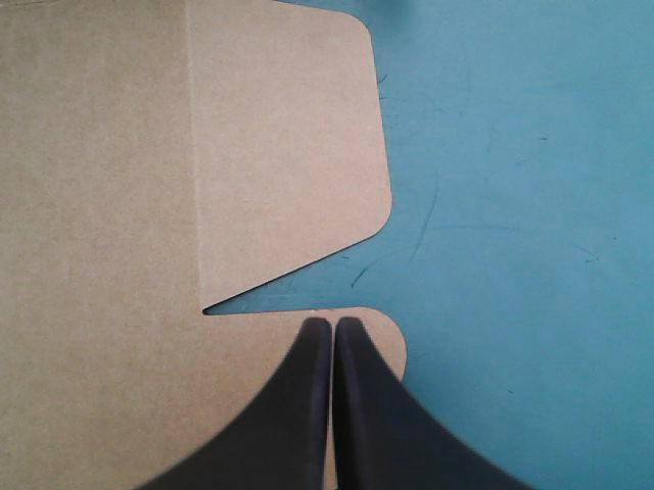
[request] Is the surface at (371, 18) farther from the camera than the surface at (599, 457), or is it the other way around?
[reply] the surface at (371, 18)
[request] How far is the surface at (478, 382) from where the picture was taken?
[reply] about 228 millimetres
[request] From where the camera sits, does the surface at (501, 235) lie nearer than the surface at (458, 471)?
[reply] no
[request] Depth reading at the surface at (228, 246)?
[reply] about 236 millimetres
[request] Let me know the depth of the surface at (53, 297).
[reply] about 228 millimetres
[request] I'd like to know the distance between the surface at (458, 471) and the surface at (599, 457).
[reply] about 200 millimetres
[request] Please give distance of the surface at (371, 18) from the surface at (501, 235).
[reply] about 132 millimetres
